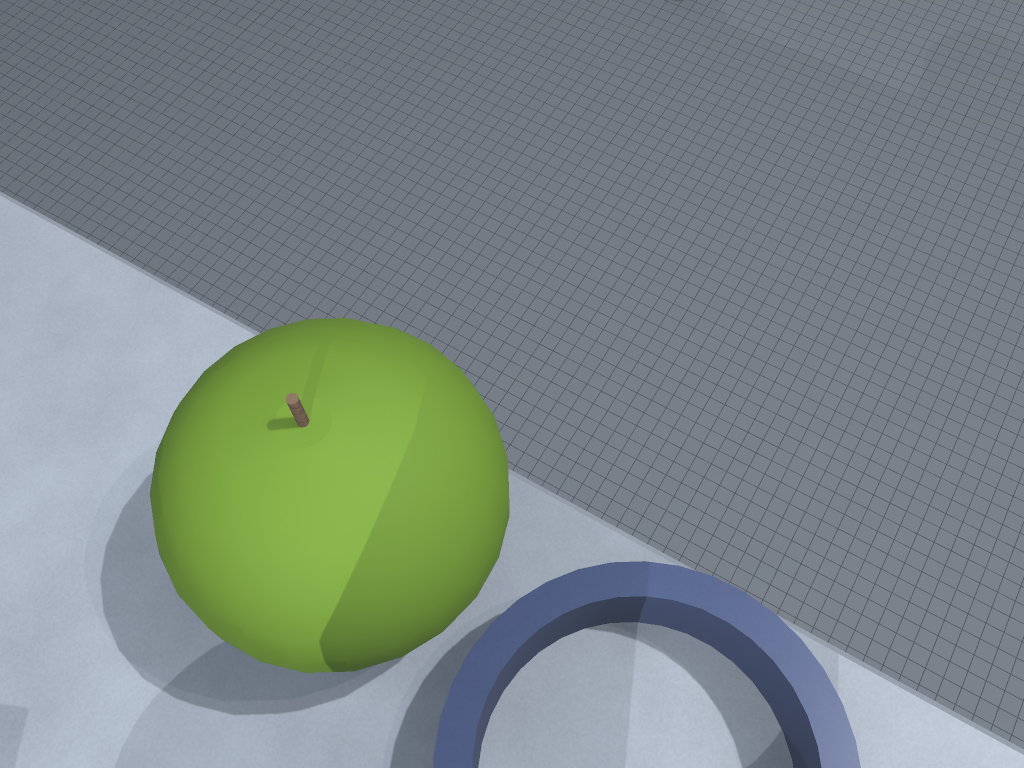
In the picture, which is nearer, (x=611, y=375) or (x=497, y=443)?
(x=497, y=443)

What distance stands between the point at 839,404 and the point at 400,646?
838 millimetres

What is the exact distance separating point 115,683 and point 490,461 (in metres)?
0.117

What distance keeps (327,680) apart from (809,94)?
1086 millimetres

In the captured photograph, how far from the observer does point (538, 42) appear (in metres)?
1.214

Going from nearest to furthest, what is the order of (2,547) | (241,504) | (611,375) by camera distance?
(241,504)
(2,547)
(611,375)

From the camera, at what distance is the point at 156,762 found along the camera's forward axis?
238 millimetres

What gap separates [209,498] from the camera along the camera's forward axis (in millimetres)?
195

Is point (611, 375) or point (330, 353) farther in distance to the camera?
point (611, 375)

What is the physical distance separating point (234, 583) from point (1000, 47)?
127.5 cm

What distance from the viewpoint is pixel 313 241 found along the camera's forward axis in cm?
107.7

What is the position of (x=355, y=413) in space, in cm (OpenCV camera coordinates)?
(-3.2, 0.6, 19.9)

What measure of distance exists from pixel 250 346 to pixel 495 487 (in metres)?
0.062

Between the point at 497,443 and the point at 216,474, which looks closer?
the point at 216,474

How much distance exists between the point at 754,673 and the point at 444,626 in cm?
7.9

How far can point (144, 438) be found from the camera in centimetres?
27.9

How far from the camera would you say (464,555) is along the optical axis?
0.676 ft

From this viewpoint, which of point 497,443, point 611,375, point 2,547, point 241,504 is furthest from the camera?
point 611,375

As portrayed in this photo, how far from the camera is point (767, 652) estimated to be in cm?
22.4

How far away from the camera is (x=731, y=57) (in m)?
1.195

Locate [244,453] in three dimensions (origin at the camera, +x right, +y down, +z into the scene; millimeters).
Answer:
(-53, 14, 195)

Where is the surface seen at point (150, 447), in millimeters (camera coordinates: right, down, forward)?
(-103, 18, 278)

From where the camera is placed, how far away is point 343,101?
1.173 metres
